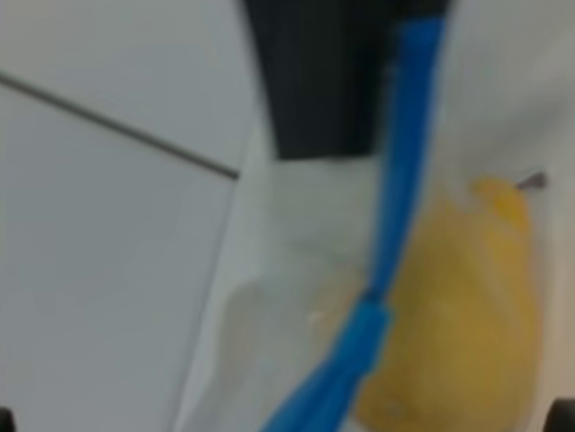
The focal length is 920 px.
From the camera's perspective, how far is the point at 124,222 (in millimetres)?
577

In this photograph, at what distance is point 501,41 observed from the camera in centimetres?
41.5

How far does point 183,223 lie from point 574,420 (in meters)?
0.500

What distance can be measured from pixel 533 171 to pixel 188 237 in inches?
11.16

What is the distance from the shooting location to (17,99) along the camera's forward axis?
0.551 metres

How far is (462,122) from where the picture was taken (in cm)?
41.8

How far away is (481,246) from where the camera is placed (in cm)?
35.5

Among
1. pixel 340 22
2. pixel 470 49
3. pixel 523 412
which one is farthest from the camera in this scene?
pixel 470 49

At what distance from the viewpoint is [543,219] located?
35.5 centimetres

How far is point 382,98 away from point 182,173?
453 millimetres

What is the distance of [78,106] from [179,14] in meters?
0.099

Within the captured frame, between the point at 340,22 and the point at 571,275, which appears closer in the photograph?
the point at 340,22

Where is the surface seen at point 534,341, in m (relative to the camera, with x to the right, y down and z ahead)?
(0.086, 0.044, 0.326)

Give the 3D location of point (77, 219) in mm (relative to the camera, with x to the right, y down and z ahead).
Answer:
(-128, 2, 561)

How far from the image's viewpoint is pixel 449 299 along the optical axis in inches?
13.98

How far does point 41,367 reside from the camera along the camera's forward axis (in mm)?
538

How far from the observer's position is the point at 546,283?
33.9cm

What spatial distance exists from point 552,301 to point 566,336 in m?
0.016

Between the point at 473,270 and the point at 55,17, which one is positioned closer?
the point at 473,270

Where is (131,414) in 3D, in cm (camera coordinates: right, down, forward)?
(-9.6, 12.3, 56.7)

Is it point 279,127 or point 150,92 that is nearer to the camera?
point 279,127

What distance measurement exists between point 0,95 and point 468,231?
0.311m

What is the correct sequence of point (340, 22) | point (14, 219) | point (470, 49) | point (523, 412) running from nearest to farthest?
1. point (340, 22)
2. point (523, 412)
3. point (470, 49)
4. point (14, 219)
